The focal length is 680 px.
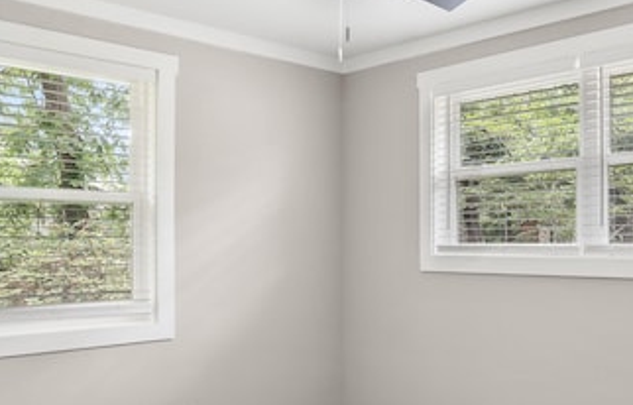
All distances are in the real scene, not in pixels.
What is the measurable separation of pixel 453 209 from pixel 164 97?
1.72 meters

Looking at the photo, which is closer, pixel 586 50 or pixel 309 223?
pixel 586 50

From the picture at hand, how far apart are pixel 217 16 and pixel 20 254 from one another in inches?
61.4

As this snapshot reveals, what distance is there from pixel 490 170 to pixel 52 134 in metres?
2.26

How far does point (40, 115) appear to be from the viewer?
3634mm

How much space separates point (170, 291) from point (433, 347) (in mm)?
1523

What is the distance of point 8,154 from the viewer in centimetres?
353

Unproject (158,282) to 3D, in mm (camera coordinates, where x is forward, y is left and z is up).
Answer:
(3867, 830, -437)

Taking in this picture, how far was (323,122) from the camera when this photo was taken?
461 centimetres

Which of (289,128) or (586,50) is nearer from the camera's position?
(586,50)

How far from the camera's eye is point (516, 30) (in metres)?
3.62

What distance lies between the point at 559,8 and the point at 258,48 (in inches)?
70.7

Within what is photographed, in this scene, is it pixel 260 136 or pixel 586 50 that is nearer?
pixel 586 50

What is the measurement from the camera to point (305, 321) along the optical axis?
445 centimetres

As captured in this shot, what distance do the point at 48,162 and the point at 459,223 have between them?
7.14 feet

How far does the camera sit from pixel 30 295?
11.7 ft

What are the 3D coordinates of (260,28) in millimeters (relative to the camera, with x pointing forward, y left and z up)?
(4046, 292, 974)

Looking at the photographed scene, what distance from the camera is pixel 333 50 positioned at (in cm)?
448

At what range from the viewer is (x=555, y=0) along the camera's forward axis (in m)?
3.36

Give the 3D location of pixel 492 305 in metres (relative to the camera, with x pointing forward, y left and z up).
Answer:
(3.66, -0.97, -0.57)

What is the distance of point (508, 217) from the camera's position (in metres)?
3.69
